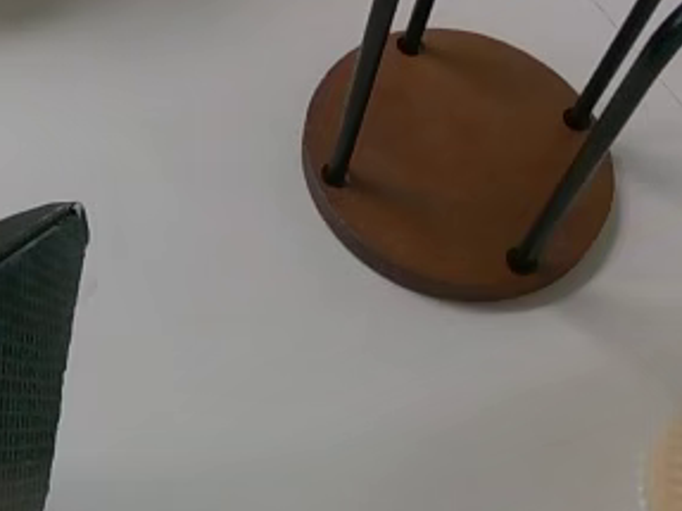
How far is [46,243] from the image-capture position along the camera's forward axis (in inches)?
3.50

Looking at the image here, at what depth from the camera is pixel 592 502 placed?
0.890 feet

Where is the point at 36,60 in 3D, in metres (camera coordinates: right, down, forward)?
(-0.103, -0.066, 0.310)

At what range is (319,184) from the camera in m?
0.29

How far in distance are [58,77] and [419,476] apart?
0.17m

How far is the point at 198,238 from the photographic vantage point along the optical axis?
0.29 metres

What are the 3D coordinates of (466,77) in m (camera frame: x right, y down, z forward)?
(0.045, -0.063, 0.329)

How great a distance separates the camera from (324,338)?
0.915 ft

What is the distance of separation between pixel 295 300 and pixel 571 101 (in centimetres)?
12.7

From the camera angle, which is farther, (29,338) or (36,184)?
(36,184)

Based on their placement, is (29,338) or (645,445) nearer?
(29,338)

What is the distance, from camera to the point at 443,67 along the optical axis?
32.9 cm

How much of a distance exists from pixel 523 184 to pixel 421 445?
95mm

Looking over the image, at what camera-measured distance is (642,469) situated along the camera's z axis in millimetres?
278

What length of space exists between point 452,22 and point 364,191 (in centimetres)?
9.1

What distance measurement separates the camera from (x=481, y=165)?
312 millimetres

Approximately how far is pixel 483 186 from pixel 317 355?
0.266 ft

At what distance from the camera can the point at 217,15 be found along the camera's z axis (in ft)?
1.09

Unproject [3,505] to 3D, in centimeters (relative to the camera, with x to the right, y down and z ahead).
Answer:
(-2.8, 2.0, 7.9)

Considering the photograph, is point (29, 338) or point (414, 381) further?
point (414, 381)

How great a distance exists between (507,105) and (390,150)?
0.162 ft
